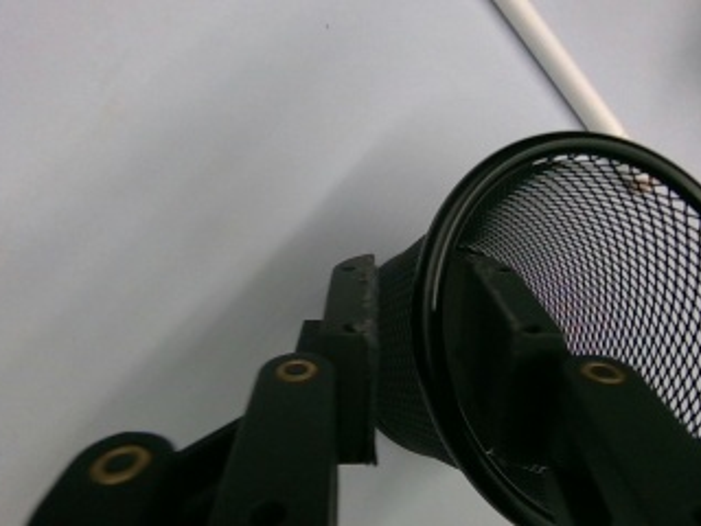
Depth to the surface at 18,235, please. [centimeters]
17.2
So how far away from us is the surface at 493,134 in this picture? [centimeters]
21.6
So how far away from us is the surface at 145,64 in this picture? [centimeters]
19.4
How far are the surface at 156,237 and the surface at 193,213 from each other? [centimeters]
1.6
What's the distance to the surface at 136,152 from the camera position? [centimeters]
18.6
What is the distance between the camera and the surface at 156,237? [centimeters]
18.0
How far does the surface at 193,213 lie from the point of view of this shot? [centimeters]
18.4
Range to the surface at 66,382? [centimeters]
16.4
